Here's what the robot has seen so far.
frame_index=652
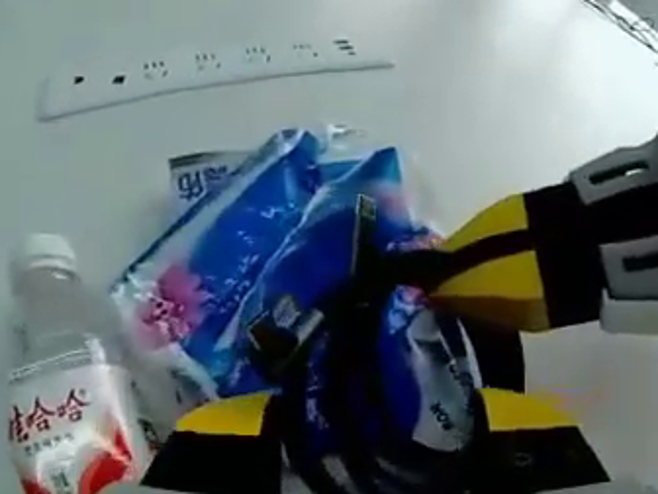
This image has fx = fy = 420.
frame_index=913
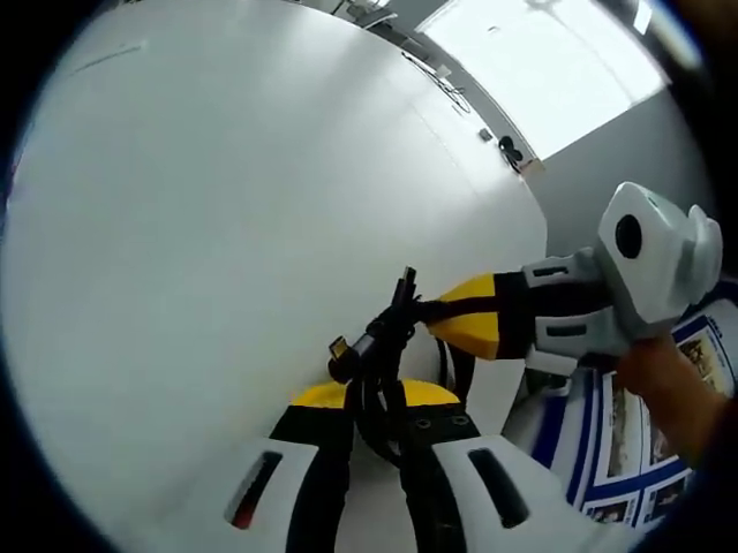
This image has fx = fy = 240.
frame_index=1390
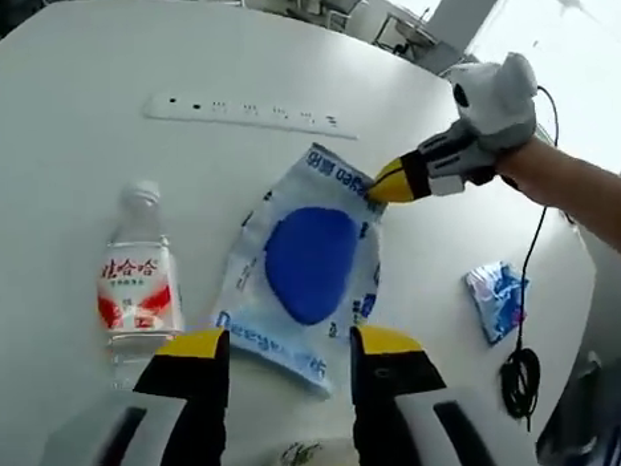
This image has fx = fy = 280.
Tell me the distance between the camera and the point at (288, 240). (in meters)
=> 0.233
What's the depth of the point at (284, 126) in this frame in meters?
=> 0.341
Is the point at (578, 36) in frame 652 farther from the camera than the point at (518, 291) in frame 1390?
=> yep
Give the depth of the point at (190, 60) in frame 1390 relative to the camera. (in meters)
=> 0.351
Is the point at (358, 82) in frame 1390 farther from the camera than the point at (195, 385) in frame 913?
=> yep
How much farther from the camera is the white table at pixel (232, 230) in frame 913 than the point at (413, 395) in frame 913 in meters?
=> 0.025
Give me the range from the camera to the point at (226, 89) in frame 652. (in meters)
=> 0.273
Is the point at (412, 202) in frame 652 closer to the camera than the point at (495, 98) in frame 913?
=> yep
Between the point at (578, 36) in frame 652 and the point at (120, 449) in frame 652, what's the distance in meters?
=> 0.838
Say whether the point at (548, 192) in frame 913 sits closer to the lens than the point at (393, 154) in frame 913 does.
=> nope
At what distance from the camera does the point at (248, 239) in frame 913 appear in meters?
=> 0.118
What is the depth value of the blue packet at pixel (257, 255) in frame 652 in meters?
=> 0.164
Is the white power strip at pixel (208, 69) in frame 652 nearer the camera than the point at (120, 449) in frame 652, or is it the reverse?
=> point at (120, 449) in frame 652
